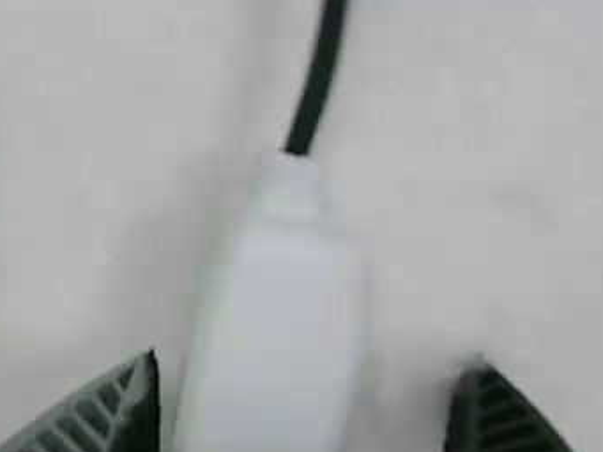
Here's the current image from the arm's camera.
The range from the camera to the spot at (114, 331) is 12.6 centimeters.
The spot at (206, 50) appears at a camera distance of 11.3 centimeters.
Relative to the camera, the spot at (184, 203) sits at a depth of 12.0 centimeters.
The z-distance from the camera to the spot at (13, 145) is 11.8 centimeters.
